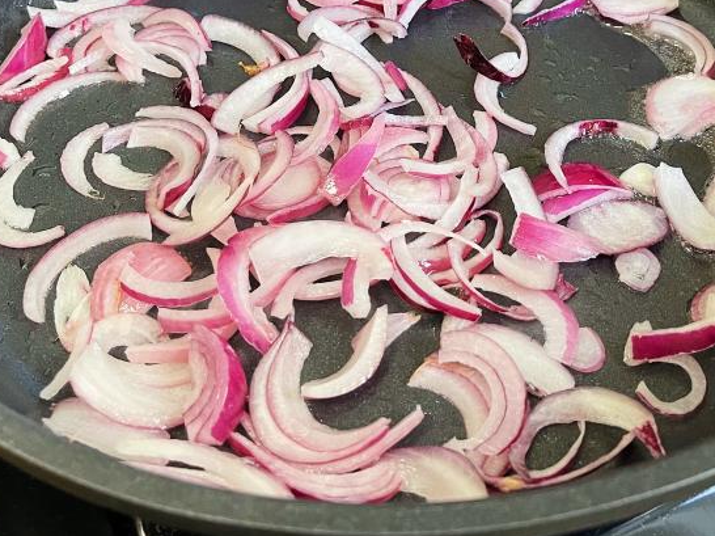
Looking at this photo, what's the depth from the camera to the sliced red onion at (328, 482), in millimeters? approximately 334 mm
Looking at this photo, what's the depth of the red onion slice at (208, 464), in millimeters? approximately 335 mm
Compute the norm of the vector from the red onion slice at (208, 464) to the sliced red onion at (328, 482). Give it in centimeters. approximately 2.7 cm
